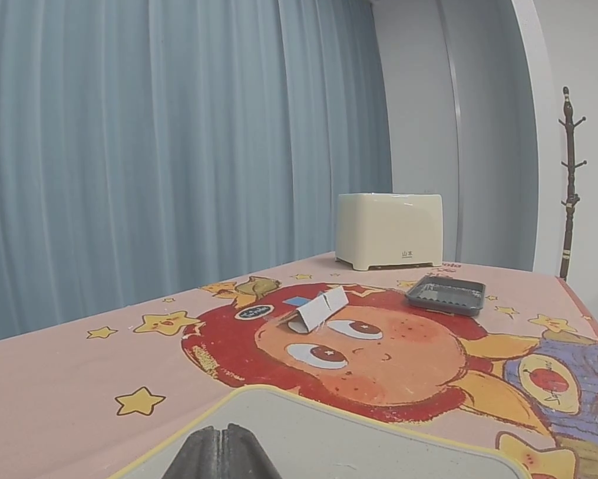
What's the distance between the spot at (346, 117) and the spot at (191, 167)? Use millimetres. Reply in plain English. Roughly 1362 millimetres.
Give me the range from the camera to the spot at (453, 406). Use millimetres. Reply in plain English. I'd estimate 200 millimetres.
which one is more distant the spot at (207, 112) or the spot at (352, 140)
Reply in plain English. The spot at (352, 140) is further.
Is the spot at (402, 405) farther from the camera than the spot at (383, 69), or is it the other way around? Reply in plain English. The farther one is the spot at (383, 69).
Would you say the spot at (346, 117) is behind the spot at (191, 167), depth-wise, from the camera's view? Yep
